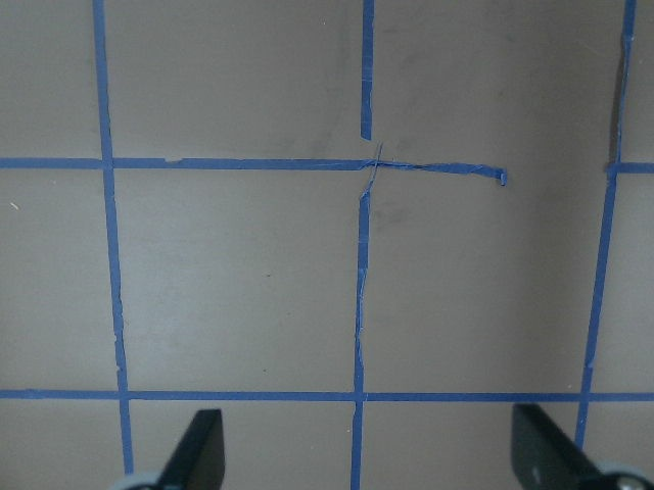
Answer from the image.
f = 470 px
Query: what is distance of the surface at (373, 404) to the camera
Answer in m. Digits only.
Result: 0.498
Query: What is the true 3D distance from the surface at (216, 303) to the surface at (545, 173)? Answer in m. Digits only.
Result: 0.345
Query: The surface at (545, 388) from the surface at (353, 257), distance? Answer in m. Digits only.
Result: 0.247
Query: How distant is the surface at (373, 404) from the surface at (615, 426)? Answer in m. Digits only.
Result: 0.262
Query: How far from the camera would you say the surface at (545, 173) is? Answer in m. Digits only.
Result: 0.453
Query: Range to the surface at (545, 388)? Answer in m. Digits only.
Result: 0.496
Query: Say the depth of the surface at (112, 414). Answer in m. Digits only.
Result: 0.497
